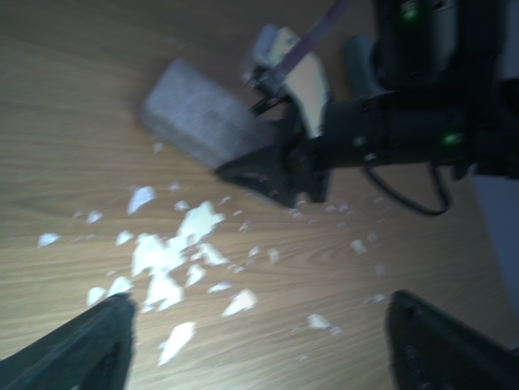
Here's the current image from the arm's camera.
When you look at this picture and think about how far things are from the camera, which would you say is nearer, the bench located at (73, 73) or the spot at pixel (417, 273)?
The bench located at (73, 73).
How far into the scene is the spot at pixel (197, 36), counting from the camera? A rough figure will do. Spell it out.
Thirty-five centimetres.
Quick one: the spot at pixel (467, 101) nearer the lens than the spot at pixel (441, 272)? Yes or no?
Yes.
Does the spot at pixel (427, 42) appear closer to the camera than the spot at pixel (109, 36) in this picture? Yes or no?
Yes.
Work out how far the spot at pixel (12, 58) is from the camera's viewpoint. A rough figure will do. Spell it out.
Twenty-four centimetres.
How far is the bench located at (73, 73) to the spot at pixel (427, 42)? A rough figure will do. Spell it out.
Twenty-seven centimetres.
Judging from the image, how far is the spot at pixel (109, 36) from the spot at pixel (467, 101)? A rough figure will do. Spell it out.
Thirty centimetres.
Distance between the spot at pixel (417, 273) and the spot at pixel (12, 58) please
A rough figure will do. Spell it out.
Fifty-three centimetres.
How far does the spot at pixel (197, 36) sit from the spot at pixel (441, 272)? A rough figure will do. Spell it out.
Forty-nine centimetres.
